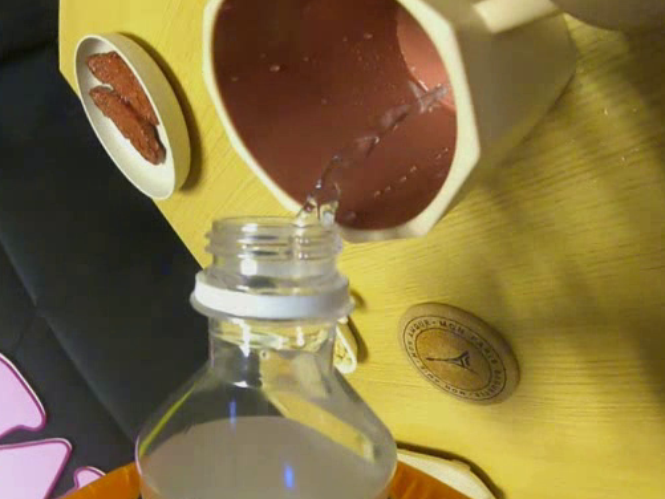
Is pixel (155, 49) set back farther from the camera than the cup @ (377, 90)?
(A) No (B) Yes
B
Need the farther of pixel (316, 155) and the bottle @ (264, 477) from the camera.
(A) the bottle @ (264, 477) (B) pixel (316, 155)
B
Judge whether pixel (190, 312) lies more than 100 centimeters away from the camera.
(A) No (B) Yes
A
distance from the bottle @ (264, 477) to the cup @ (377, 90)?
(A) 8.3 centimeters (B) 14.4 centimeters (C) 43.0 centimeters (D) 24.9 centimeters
B
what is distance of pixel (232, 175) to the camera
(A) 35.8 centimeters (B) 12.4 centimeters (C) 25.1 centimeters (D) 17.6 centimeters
A
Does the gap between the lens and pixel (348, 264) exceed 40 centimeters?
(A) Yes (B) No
B
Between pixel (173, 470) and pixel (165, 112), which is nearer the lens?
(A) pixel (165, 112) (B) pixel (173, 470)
B
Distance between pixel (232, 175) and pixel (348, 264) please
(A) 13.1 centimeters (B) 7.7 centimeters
A
